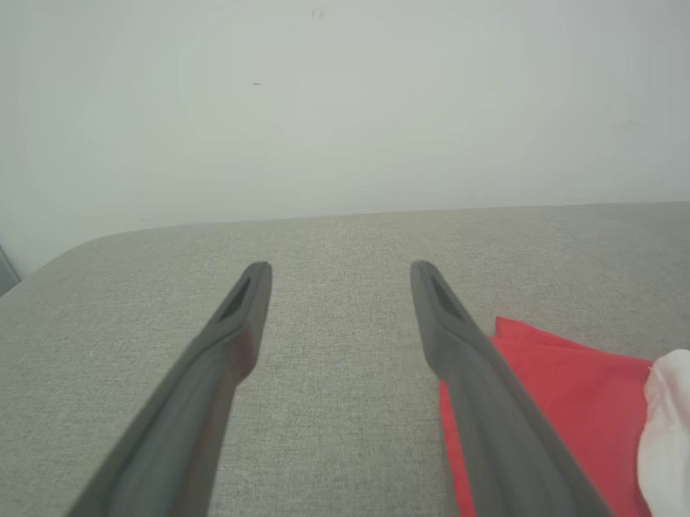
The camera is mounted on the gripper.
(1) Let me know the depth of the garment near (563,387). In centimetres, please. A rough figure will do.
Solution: Estimated at 20cm.
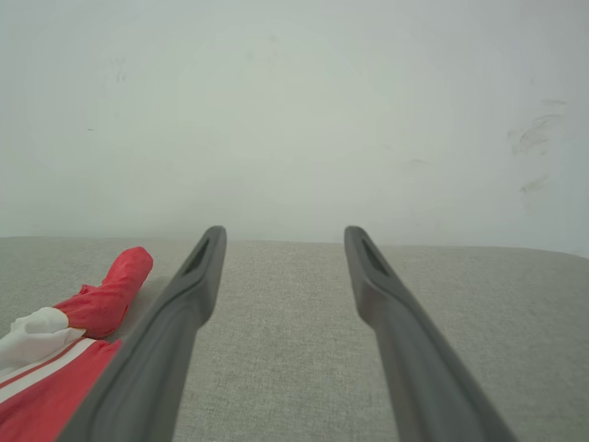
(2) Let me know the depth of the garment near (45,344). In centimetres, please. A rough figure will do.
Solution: Estimated at 21cm.
